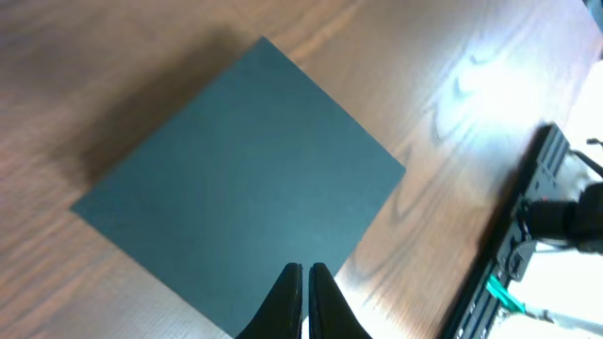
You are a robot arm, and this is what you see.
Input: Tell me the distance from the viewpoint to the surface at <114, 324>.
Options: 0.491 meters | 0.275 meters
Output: 0.275 meters
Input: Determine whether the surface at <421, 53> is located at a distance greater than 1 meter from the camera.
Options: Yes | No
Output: No
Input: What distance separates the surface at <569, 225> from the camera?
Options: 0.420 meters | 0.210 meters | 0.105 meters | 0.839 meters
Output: 0.420 meters
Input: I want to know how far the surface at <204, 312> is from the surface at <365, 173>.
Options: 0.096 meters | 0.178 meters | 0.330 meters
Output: 0.178 meters
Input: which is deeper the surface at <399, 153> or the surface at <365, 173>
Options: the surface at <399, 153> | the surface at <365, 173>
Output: the surface at <399, 153>
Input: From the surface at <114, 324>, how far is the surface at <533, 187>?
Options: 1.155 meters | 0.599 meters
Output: 0.599 meters
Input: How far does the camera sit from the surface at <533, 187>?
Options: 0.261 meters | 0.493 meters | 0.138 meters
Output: 0.493 meters
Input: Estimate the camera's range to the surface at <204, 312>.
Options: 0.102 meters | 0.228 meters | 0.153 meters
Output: 0.228 meters
